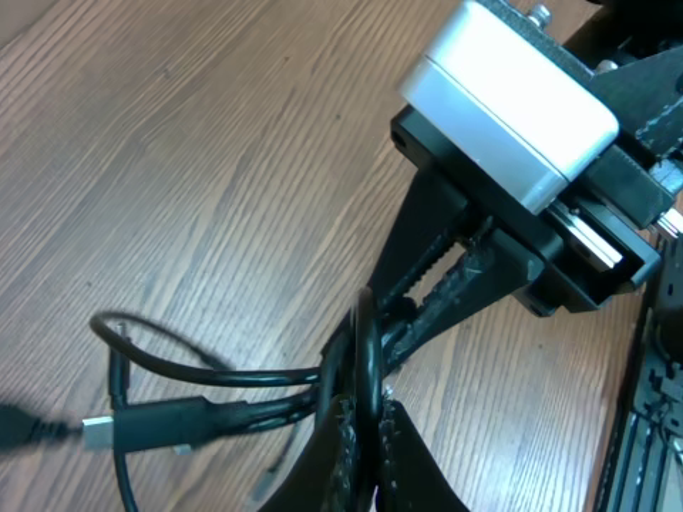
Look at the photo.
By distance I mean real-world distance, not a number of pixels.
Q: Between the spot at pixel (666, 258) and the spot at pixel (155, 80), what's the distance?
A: ~62.5 centimeters
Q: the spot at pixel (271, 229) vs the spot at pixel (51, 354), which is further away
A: The spot at pixel (271, 229)
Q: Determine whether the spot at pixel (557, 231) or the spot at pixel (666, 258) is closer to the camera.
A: The spot at pixel (557, 231)
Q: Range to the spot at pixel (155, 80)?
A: ~50.7 centimeters
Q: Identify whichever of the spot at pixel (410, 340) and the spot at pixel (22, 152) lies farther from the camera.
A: The spot at pixel (22, 152)
